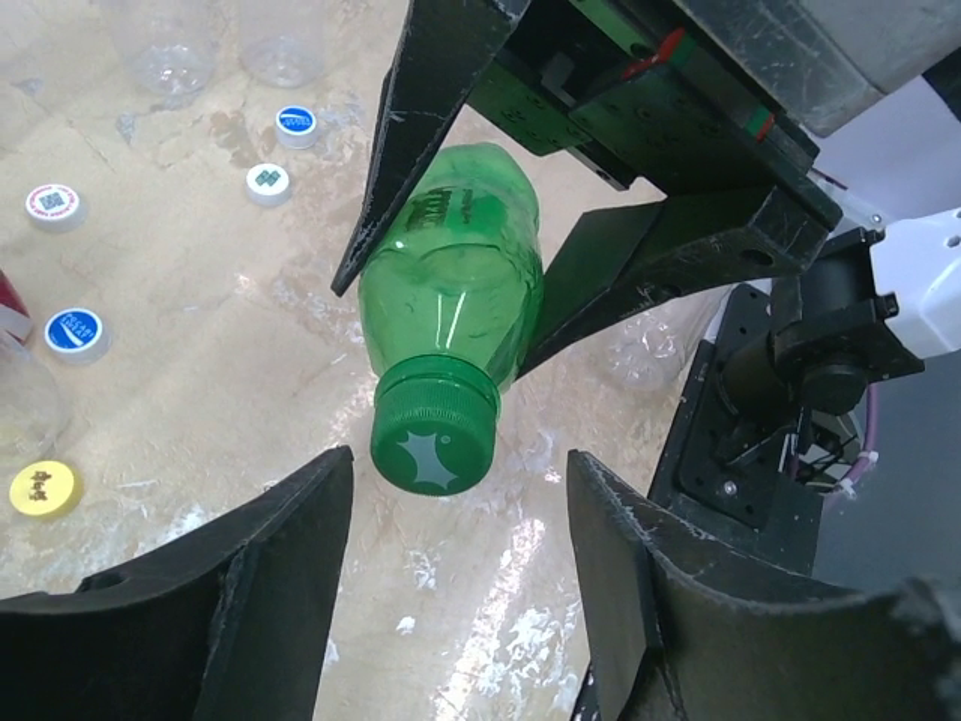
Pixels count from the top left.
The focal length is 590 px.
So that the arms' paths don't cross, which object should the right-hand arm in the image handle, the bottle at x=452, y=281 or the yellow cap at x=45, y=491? the bottle
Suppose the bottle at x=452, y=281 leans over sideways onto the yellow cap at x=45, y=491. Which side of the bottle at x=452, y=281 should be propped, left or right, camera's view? left
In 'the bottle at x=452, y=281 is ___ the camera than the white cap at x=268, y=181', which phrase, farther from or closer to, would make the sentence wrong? farther from
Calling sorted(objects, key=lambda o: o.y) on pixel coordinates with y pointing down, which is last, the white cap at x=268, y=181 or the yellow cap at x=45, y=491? the yellow cap
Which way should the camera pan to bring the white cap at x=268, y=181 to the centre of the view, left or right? left
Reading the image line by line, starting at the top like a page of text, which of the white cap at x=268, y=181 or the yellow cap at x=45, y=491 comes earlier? the white cap
